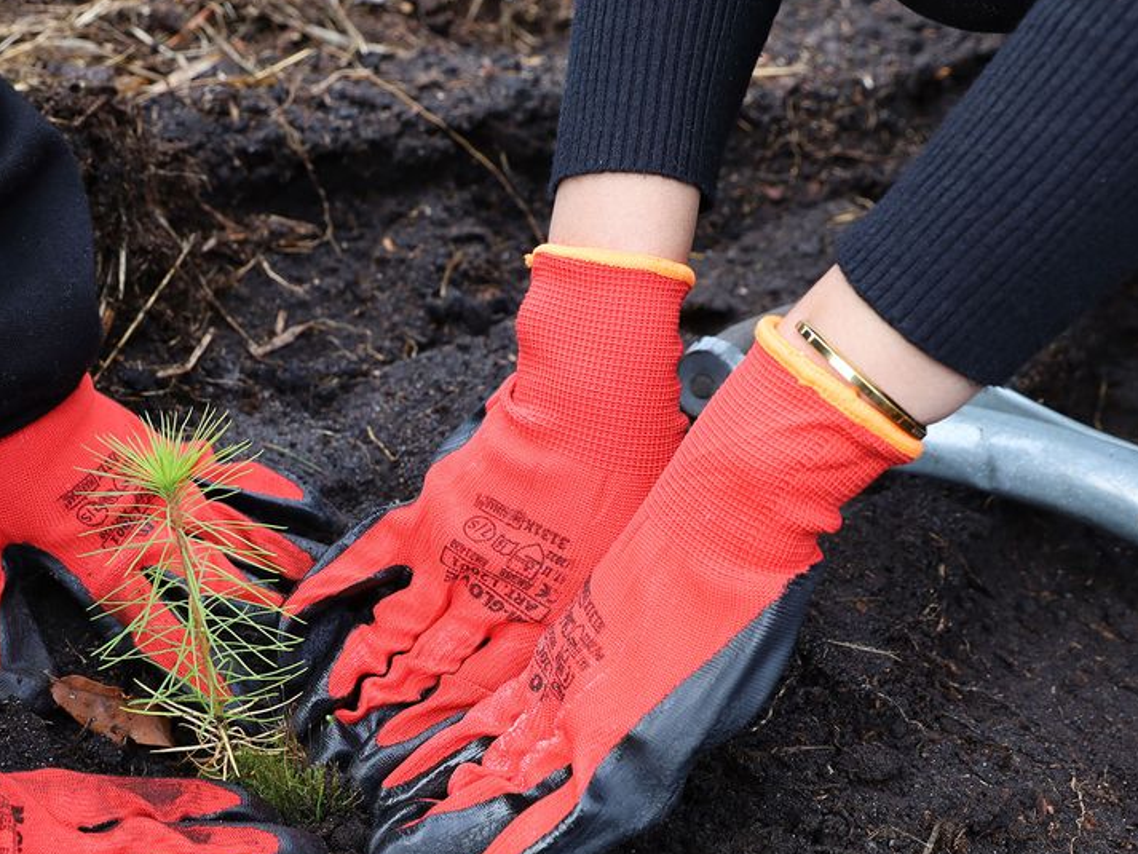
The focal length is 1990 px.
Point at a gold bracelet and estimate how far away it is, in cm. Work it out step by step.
Position in the image: (862, 383)
Opposite edges: (795, 321), (924, 438)
Size in the image = sqrt((924 - 795)^2 + (438 - 321)^2) = 174 px
Real size ≈ 5.4 cm
Depth = focal length * real size / size in the image = 1990 * 5.4 / 174 = 61.8 cm
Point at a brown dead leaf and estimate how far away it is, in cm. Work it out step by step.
Position in the image: (109, 712)
Opposite edges: (50, 685), (171, 744)
Size in the image = sqrt((171 - 50)^2 + (744 - 685)^2) = 135 px
Real size ≈ 5.0 cm
Depth = focal length * real size / size in the image = 1990 * 5.0 / 135 = 73.7 cm
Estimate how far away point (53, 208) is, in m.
0.756
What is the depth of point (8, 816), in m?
0.668
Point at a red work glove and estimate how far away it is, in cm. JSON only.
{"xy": [640, 653], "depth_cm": 65.1}
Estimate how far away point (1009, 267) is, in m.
0.592
